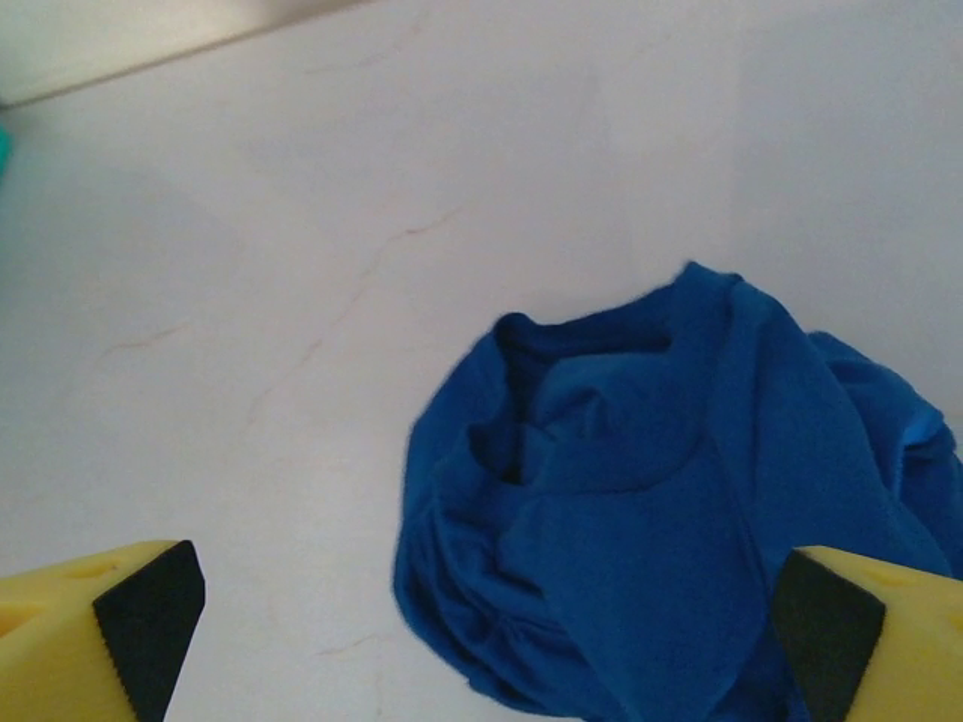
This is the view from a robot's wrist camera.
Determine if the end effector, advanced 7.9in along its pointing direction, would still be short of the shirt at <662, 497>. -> No
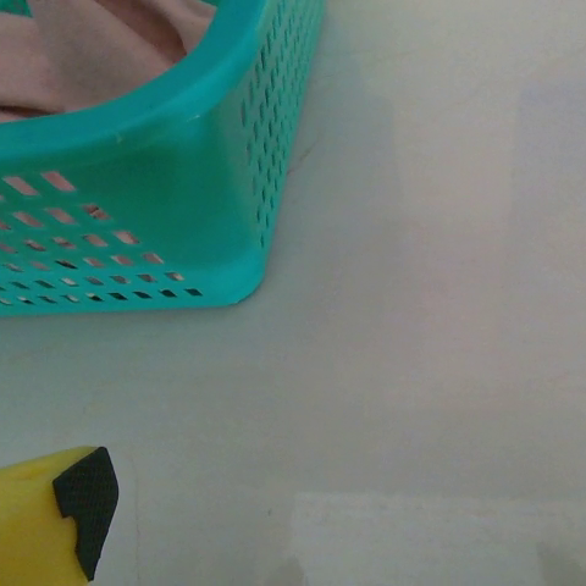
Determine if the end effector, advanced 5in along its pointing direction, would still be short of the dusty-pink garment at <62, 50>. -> No
